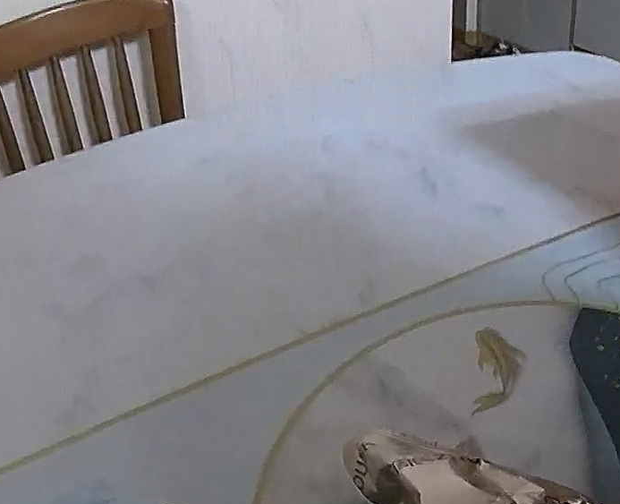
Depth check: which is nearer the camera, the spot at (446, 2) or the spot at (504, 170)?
the spot at (504, 170)
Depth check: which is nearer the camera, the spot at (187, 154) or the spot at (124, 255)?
the spot at (124, 255)
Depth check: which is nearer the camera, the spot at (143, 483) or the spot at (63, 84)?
the spot at (143, 483)
